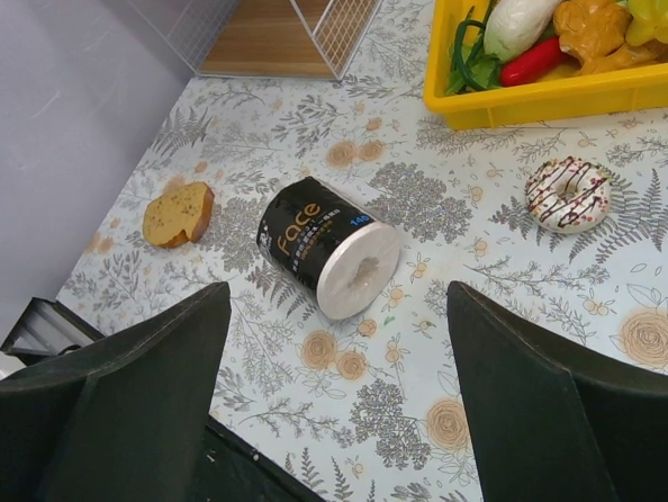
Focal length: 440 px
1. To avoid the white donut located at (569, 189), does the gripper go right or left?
left
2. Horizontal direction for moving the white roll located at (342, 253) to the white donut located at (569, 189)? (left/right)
right
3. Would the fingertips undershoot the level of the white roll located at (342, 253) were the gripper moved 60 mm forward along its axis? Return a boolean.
true
